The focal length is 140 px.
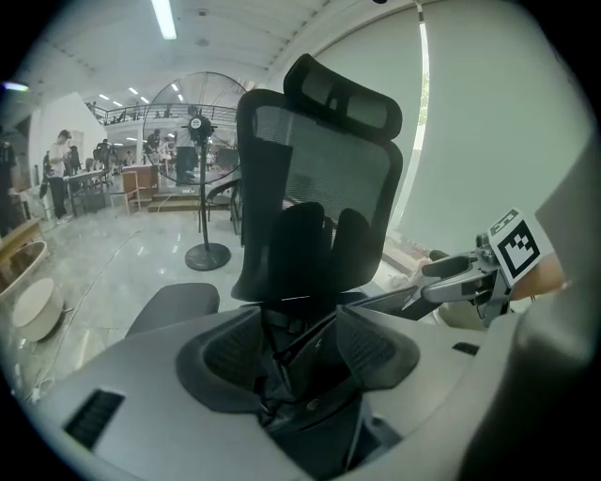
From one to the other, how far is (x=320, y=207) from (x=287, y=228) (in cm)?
10.2

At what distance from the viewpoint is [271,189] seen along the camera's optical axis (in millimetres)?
300

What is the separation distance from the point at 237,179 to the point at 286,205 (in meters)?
1.44

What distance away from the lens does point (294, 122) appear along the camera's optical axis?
0.28 meters

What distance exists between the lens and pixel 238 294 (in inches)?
13.74

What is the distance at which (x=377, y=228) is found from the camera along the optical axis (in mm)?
440

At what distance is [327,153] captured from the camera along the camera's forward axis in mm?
333

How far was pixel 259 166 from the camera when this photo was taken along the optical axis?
279mm

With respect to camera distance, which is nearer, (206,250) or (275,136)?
(275,136)

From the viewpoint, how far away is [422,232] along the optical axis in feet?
2.21

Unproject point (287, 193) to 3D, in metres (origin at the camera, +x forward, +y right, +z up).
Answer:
(0.317, -0.028, 0.100)

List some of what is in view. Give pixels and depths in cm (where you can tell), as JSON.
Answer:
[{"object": "tall backrest", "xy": [319, 187], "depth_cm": 34.4}, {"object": "black bag", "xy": [303, 399]}, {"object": "standing fan", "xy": [208, 253], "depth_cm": 121.8}]

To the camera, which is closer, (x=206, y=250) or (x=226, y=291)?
(x=226, y=291)

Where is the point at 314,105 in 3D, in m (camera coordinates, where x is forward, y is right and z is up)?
(0.282, 0.035, 0.333)

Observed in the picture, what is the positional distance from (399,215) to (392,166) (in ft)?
1.62

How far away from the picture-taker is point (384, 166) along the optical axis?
1.330ft

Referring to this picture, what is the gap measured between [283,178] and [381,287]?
705 mm

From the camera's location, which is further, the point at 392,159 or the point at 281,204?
the point at 392,159
